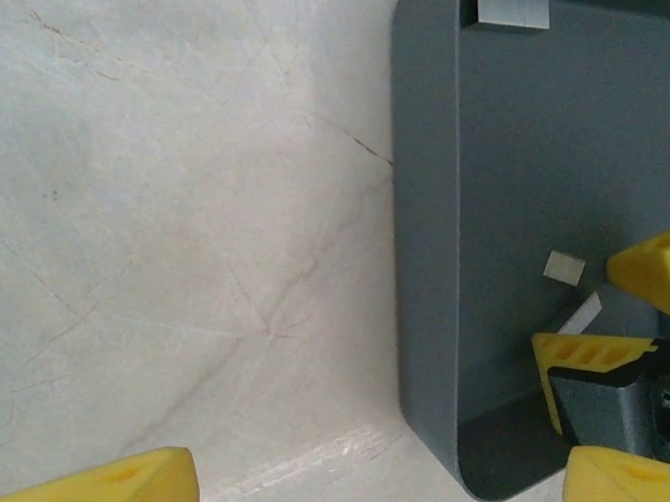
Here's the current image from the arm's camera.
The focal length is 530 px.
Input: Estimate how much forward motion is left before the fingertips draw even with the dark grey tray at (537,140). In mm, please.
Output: 149
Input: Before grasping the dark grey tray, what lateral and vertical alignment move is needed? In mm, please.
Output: right: 65 and up: 28
